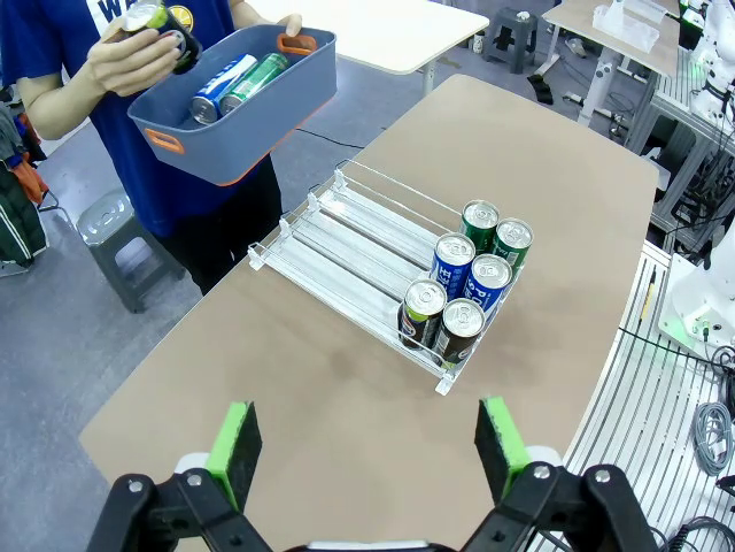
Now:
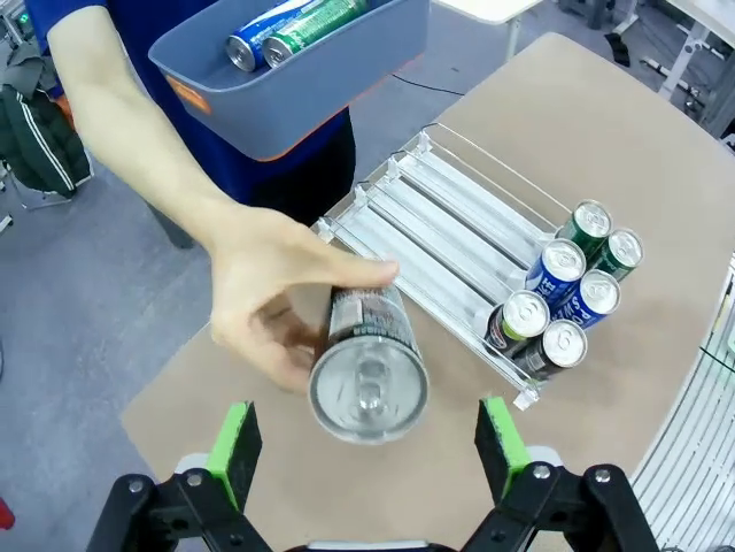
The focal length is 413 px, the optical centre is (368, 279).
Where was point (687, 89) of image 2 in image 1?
[610, 116]
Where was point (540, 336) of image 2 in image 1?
[440, 314]
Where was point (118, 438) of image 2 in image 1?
[85, 499]
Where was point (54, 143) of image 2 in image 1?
[12, 212]
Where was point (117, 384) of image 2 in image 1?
[80, 446]
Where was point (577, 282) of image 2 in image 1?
[468, 265]
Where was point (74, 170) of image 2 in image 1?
[30, 241]
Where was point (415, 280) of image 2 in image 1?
[335, 293]
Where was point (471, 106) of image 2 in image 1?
[381, 145]
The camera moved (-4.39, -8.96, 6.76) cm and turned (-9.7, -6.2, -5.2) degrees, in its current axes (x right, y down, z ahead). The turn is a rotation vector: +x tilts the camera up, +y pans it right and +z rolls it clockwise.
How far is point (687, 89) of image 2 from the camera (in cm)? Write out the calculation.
In image 1: (610, 116)
Lens distortion: too large to triangulate
Depth by eye: about 183.1 cm
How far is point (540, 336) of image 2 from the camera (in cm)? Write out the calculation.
In image 1: (440, 314)
Lens distortion: too large to triangulate
Depth by eye: about 41.5 cm
